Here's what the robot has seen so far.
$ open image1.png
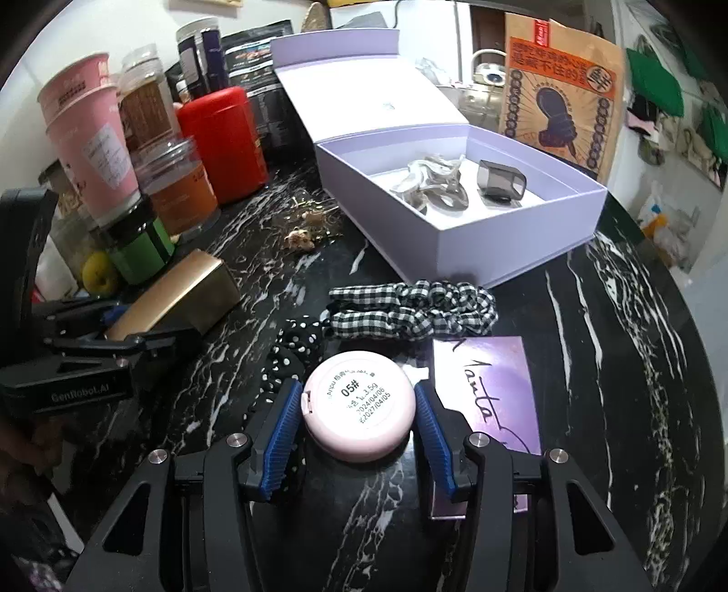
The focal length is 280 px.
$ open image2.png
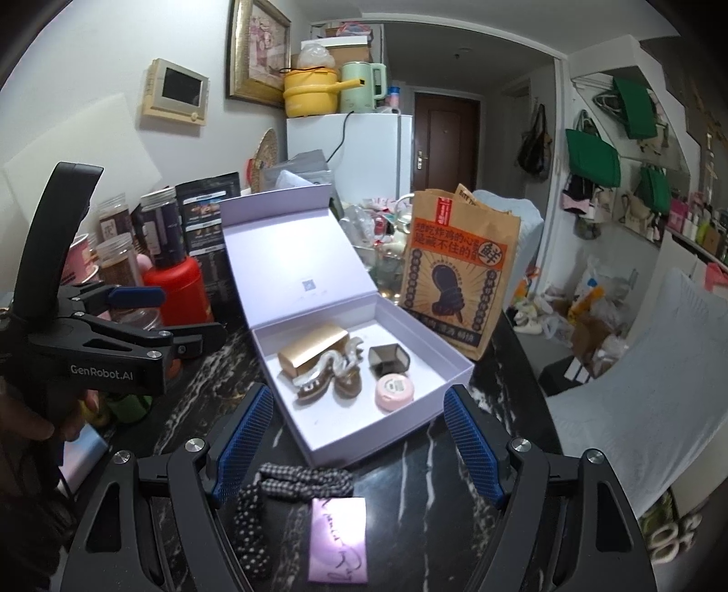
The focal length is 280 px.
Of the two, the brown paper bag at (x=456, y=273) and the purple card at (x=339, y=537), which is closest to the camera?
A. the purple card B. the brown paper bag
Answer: A
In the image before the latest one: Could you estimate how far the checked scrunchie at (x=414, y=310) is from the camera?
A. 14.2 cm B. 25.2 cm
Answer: A
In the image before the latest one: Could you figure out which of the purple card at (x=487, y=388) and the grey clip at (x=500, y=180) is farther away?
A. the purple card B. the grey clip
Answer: B
